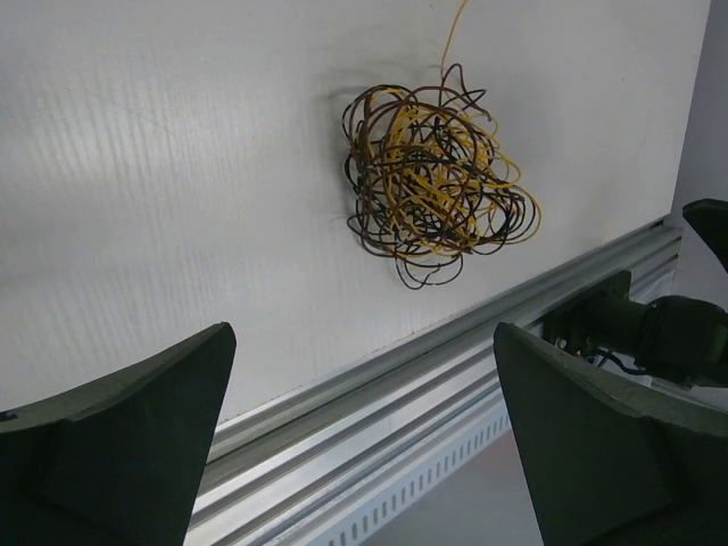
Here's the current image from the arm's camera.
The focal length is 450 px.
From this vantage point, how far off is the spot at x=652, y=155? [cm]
The spot at x=652, y=155 sits about 56.2 centimetres away.
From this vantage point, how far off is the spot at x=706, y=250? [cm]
The spot at x=706, y=250 sits about 69.0 centimetres away.
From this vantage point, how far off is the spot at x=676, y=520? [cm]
The spot at x=676, y=520 sits about 6.5 centimetres away.
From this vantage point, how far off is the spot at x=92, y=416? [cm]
The spot at x=92, y=416 sits about 7.4 centimetres away.
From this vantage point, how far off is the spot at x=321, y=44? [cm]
The spot at x=321, y=44 sits about 24.2 centimetres away.
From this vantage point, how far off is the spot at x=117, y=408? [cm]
The spot at x=117, y=408 sits about 8.1 centimetres away.
